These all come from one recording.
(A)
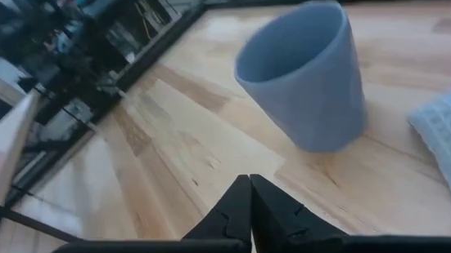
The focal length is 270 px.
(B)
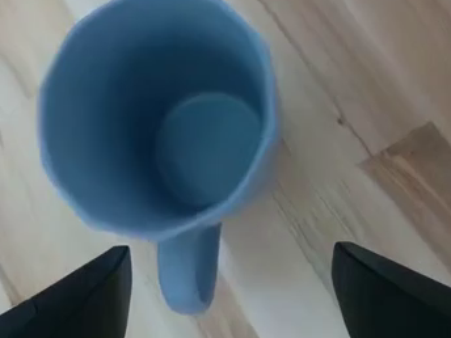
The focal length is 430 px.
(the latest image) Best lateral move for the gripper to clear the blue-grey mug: right.
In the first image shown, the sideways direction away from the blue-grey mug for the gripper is left.
